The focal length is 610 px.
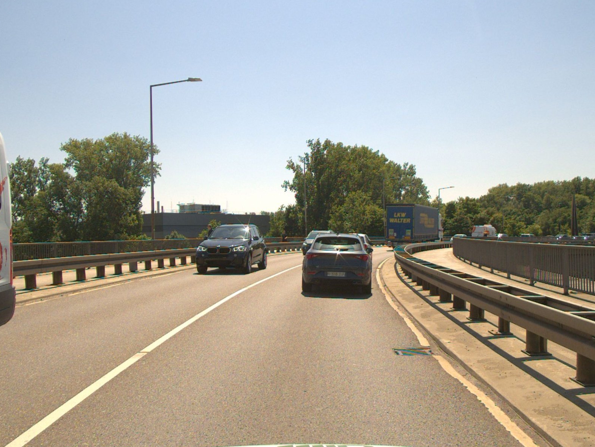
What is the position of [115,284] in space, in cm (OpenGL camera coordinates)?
(-504, -160, -1683)

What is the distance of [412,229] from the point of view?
5342cm

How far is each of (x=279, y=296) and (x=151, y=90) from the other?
63.5 feet

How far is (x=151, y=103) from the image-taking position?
30.5 meters

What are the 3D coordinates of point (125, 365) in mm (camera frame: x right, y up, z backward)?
(-1881, -1472, -6632)

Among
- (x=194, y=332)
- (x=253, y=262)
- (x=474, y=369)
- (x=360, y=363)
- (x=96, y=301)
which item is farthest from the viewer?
(x=253, y=262)

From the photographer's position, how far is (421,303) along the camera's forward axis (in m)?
12.5

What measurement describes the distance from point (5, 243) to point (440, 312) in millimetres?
7278

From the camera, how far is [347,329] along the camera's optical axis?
9.52 m

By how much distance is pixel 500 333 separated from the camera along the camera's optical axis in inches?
324

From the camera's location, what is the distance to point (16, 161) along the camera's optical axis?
6.73 metres

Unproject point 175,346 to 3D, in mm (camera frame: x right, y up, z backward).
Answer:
(-1585, -1511, -7887)

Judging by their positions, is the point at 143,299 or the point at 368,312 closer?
the point at 368,312

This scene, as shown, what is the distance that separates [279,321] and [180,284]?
7598mm

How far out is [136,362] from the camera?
6.93m

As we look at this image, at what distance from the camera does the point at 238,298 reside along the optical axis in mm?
13545

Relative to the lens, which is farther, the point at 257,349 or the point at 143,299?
the point at 143,299

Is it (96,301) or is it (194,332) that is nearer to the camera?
(194,332)

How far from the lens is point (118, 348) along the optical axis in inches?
298

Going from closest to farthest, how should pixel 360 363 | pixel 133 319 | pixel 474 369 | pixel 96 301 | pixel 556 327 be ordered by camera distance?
pixel 556 327 → pixel 474 369 → pixel 360 363 → pixel 133 319 → pixel 96 301

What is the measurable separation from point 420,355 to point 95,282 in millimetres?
11317

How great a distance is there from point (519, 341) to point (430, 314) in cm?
315

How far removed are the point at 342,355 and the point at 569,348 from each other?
9.39 feet
